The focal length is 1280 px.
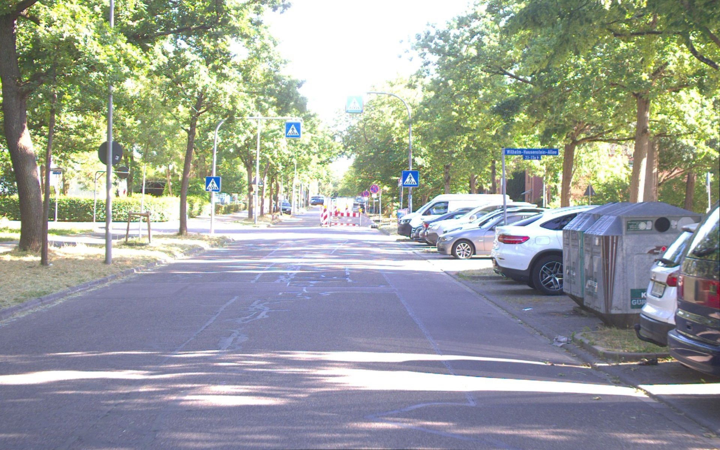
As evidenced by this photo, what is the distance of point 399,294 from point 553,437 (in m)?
13.5

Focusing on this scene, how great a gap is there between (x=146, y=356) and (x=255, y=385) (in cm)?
265

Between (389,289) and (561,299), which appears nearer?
(561,299)

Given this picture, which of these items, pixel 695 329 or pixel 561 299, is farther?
pixel 561 299

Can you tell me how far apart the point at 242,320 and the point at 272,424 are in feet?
26.7

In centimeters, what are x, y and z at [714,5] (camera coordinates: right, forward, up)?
(405, 1461, 243)

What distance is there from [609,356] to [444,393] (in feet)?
12.3

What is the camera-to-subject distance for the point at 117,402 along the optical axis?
10162mm

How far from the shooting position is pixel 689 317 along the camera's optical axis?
1047 cm

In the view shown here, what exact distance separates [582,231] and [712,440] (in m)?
10.4

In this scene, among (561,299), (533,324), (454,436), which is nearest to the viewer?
(454,436)

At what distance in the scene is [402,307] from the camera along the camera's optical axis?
19594mm

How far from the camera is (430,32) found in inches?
2133

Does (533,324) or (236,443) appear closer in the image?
(236,443)

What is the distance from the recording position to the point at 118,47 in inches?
1088

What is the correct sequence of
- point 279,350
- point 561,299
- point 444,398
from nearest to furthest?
point 444,398 < point 279,350 < point 561,299

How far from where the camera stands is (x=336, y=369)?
39.9 ft

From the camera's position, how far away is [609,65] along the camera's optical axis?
40.6 m

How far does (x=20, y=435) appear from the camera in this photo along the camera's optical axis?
869cm

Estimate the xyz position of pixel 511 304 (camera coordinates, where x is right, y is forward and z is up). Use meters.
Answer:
(2.54, 21.20, -1.38)

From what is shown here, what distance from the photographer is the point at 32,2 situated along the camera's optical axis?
3387 centimetres

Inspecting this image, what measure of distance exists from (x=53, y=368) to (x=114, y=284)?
13.4 m

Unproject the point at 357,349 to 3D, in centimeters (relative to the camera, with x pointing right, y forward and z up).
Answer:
(0, 1376, -137)
